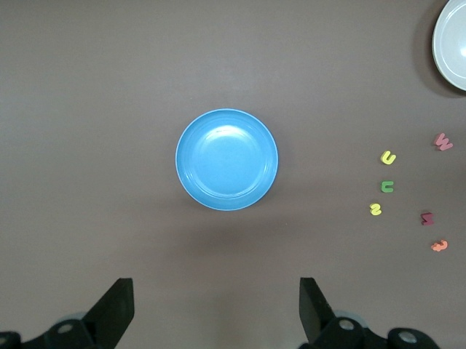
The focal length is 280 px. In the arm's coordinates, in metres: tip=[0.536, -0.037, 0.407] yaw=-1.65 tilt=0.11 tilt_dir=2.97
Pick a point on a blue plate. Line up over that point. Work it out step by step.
Blue plate: pixel (227, 154)
Where the gripper would land: (232, 169)
Error right in the picture ~ -0.008 m
Error up in the picture ~ 0.029 m
Picture right, in the arm's axes = (cos(yaw), sin(yaw)) = (cos(-1.65), sin(-1.65)) = (-0.079, -0.997)
Picture up, in the arm's axes = (-sin(yaw), cos(yaw)) = (0.997, -0.079)
Move = error right * picture right + error up * picture up = -0.008 * (-0.079, -0.997) + 0.029 * (0.997, -0.079) = (0.030, 0.006) m
Goal = tip + move = (0.536, -0.037) + (0.030, 0.006) = (0.566, -0.031) m
Length of the move = sqrt(0.030**2 + 0.006**2) = 0.031 m
Lined up before the move (within 0.02 m)? 0.031 >= 0.02, so no
